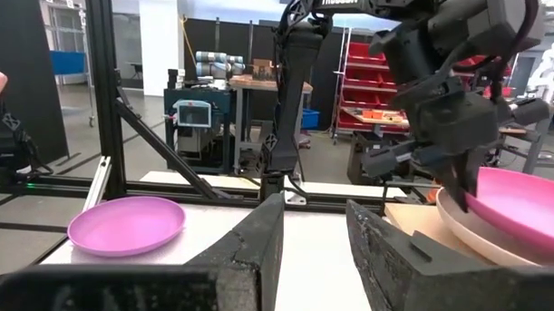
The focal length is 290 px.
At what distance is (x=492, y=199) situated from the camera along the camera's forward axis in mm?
388

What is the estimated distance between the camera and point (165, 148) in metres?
0.653

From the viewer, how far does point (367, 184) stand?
288.5cm

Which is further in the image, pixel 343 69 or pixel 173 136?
pixel 343 69

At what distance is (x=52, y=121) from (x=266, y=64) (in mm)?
2182

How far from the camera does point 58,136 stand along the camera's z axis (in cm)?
290.6

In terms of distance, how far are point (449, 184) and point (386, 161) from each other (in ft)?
0.256

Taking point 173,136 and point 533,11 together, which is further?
point 173,136

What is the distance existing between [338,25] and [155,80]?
3.080 meters

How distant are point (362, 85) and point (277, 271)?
4241mm

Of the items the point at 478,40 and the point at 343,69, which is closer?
the point at 478,40

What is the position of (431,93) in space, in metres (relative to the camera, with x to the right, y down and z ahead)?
(0.156, -0.062, 0.293)

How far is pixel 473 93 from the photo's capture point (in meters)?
0.272

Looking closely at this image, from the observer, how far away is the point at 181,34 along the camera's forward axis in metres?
4.717

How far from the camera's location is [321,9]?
43.4 centimetres

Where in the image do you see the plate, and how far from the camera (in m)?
(526, 207), 0.381 m

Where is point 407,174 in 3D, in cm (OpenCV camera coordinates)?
(133.2, 19.4, 296.9)

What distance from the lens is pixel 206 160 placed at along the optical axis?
3.005m
